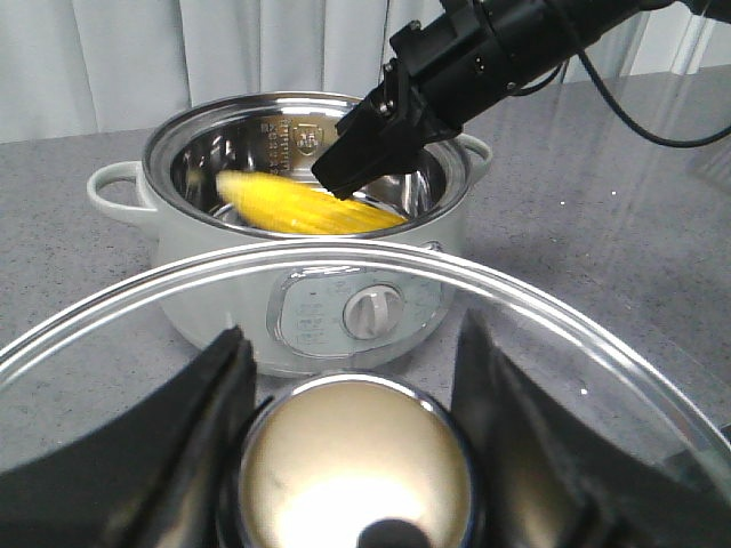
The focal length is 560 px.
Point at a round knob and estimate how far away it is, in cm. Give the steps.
Pixel: (374, 311)
Endpoints: (345, 326), (401, 298)
Size in the image = sqrt((401 - 345)^2 + (326 - 298)^2) = 63 px
Actual size: about 3.9 cm
Distance = focal length * actual size / size in the image = 560 * 3.9 / 63 = 34.7 cm
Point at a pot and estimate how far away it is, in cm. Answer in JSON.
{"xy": [318, 320], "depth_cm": 34.1}
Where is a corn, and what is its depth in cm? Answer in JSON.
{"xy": [278, 204], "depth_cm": 43.3}
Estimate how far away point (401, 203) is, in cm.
48.2
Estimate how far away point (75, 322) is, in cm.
16.6
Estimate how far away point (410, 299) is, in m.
0.360
